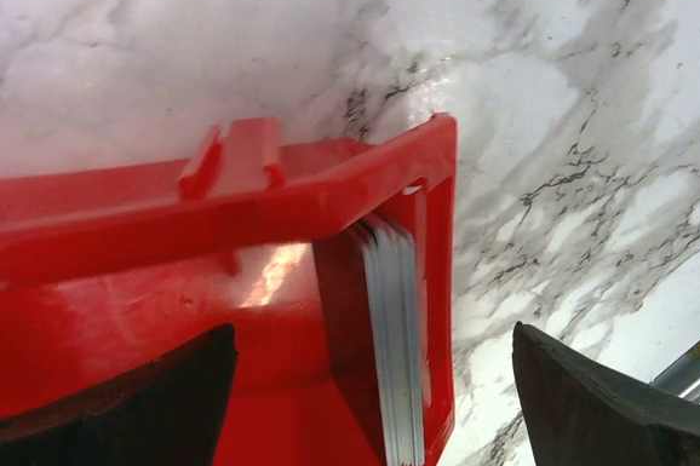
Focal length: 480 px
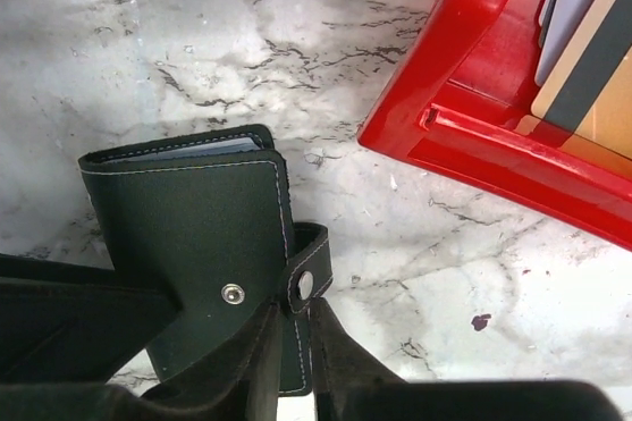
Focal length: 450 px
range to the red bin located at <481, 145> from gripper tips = 3.0 in
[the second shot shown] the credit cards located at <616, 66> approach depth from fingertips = 2.1 in
